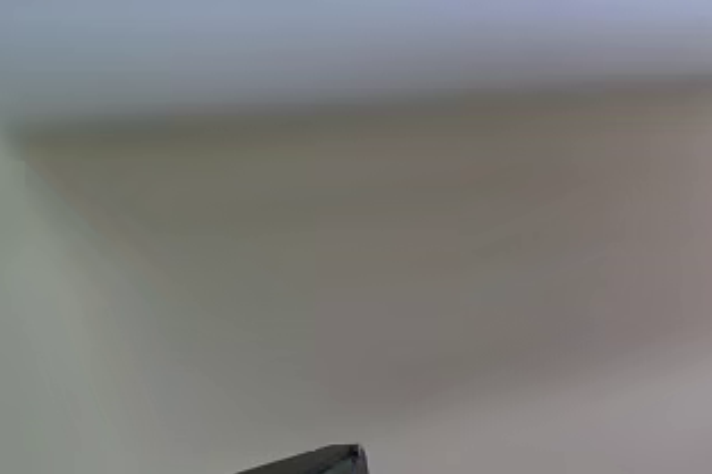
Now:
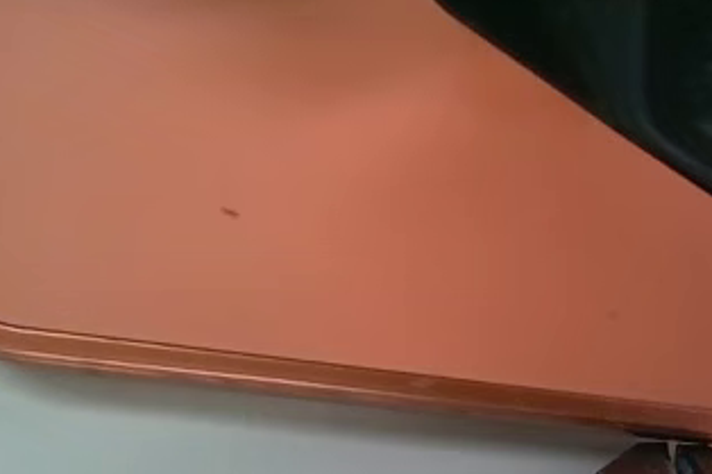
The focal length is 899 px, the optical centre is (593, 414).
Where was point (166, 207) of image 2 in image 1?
out of view
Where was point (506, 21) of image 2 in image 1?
out of view
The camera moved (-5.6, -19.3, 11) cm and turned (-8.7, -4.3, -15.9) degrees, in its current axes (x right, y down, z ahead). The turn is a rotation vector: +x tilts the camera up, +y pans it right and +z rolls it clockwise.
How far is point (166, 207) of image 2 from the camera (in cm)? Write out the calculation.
In image 1: out of view, so can't triangulate
Depth by eye ≈ 8.5 cm
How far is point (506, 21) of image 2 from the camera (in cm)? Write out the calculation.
In image 1: out of view, so can't triangulate
Depth by eye ≈ 6.6 cm
